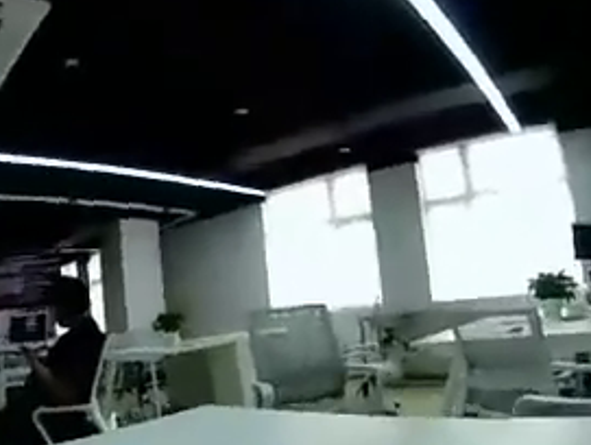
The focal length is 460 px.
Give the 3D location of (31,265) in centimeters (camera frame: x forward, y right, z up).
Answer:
(281.9, -183.6, -22.4)

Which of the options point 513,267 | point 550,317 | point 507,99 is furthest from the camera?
point 513,267

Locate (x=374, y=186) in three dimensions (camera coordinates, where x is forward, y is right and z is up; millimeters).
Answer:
(5175, 885, 420)

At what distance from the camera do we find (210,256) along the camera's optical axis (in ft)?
19.737

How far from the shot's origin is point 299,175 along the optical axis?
220.76 inches

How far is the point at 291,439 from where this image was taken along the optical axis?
0.761 meters

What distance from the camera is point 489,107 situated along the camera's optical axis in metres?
4.149

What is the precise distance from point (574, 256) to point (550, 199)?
2.272ft

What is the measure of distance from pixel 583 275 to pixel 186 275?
4.876m

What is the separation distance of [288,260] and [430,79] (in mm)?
2890

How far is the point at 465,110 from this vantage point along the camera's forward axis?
4.199 metres

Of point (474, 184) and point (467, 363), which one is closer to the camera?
point (467, 363)

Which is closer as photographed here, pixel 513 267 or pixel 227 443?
pixel 227 443

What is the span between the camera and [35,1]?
5.591 feet

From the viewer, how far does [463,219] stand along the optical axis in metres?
4.606

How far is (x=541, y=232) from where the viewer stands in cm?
413.5

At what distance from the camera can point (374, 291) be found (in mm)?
5005

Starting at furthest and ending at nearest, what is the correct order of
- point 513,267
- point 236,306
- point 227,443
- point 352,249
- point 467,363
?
1. point 236,306
2. point 352,249
3. point 513,267
4. point 467,363
5. point 227,443

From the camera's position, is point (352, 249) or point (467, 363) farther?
point (352, 249)

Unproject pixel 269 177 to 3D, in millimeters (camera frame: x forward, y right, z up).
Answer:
(5673, -320, 556)

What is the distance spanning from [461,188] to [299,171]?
6.288ft

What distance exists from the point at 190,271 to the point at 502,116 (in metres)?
4.333

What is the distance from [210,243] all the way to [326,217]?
5.358ft
